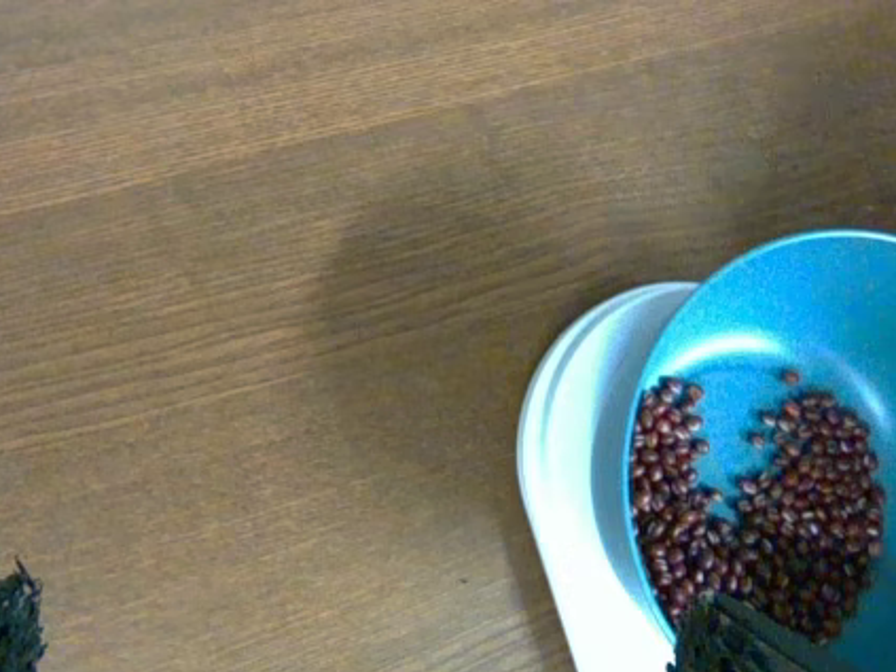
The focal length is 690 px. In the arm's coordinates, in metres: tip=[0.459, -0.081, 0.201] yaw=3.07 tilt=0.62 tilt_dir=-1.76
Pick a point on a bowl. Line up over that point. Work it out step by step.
Bowl: pixel (848, 306)
Going straight down, the gripper lands at: (331, 535)
Error right in the picture ~ 0.193 m
Error up in the picture ~ 0.089 m
Picture right, in the arm's axes = (cos(yaw), sin(yaw)) = (cos(3.07), sin(3.07)) = (-0.997, 0.072)
Picture up, in the arm's axes = (-sin(yaw), cos(yaw)) = (-0.072, -0.997)
Move = error right * picture right + error up * picture up = 0.193 * (-0.997, 0.072) + 0.089 * (-0.072, -0.997) = (-0.199, -0.075) m
New position = tip + move = (0.459, -0.081) + (-0.199, -0.075) = (0.260, -0.156) m
Length of the move = sqrt((-0.199)**2 + (-0.075)**2) = 0.213 m
Lined up before moving (within 0.02 m)? 0.213 >= 0.02, so no
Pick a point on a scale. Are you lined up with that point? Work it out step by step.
Scale: pixel (585, 382)
Going straight down, the gripper lands at: (331, 535)
Error right in the picture ~ 0.103 m
Error up in the picture ~ 0.064 m
Picture right, in the arm's axes = (cos(yaw), sin(yaw)) = (cos(3.07), sin(3.07)) = (-0.997, 0.072)
Picture up, in the arm's axes = (-sin(yaw), cos(yaw)) = (-0.072, -0.997)
Move = error right * picture right + error up * picture up = 0.103 * (-0.997, 0.072) + 0.064 * (-0.072, -0.997) = (-0.107, -0.056) m
New position = tip + move = (0.459, -0.081) + (-0.107, -0.056) = (0.352, -0.137) m
Length of the move = sqrt((-0.107)**2 + (-0.056)**2) = 0.121 m
Lined up (within 0.02 m)? 0.121 >= 0.02, so no
